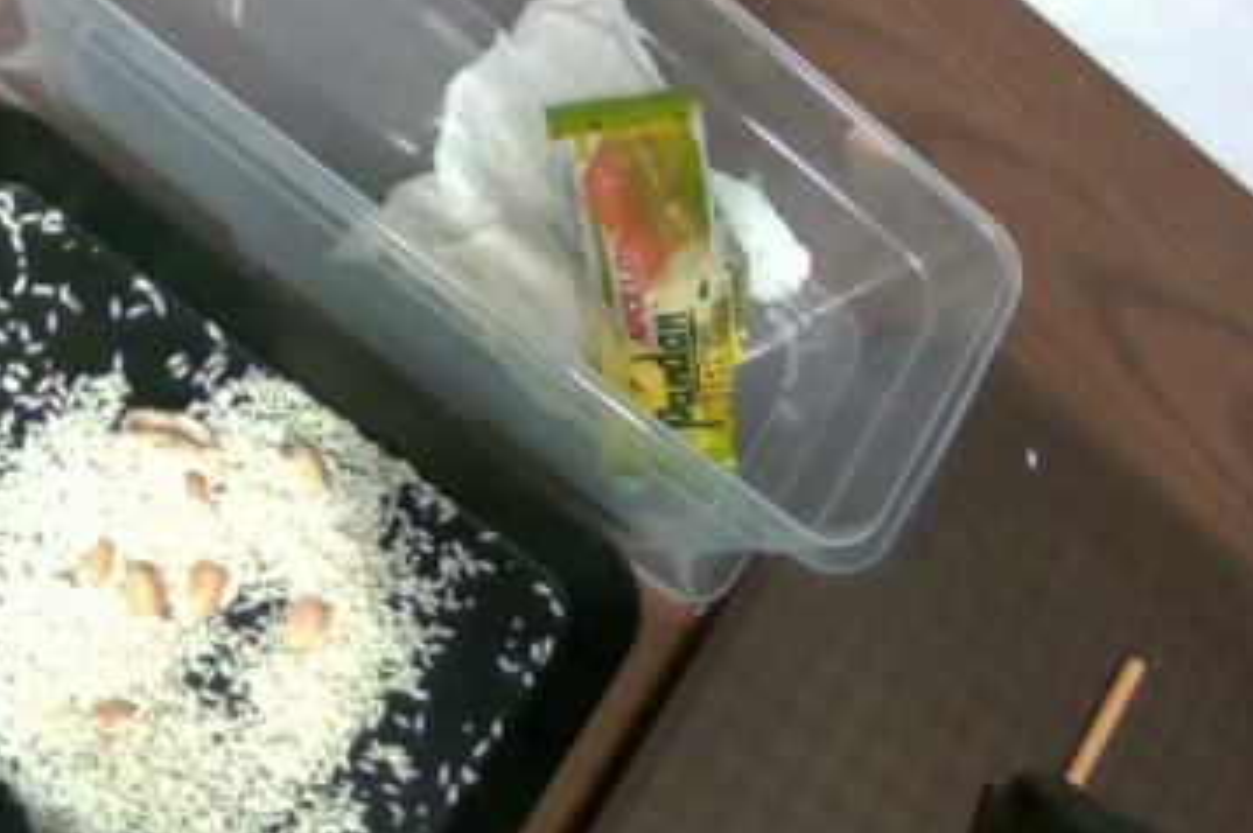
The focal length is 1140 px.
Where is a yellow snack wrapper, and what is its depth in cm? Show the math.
Position in the image: (666, 271)
Endpoints: (581, 296), (743, 268)
Apparent size = √((743 − 581)² + (296 − 268)²) = 164 px
Real size ≈ 5.7 cm
Distance from the camera = focal length × real size / apparent size = 1140 × 5.7 / 164 = 39.6 cm
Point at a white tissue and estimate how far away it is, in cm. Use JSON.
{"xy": [477, 211], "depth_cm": 40.4}
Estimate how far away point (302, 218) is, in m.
0.339
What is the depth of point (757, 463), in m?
0.426
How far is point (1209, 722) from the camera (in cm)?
47.4
